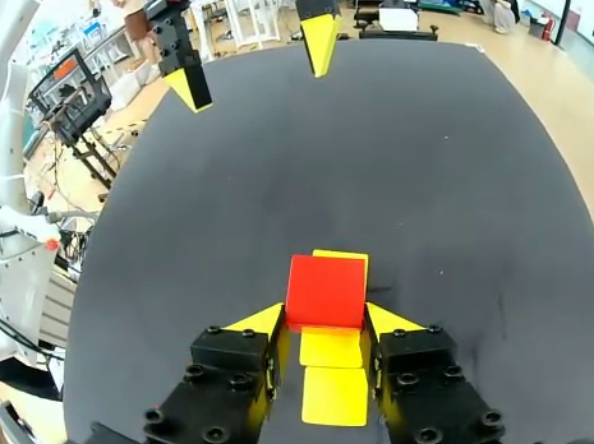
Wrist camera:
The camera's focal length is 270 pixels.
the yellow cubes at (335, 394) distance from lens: 10.4 cm
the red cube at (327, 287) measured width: 3.1 cm
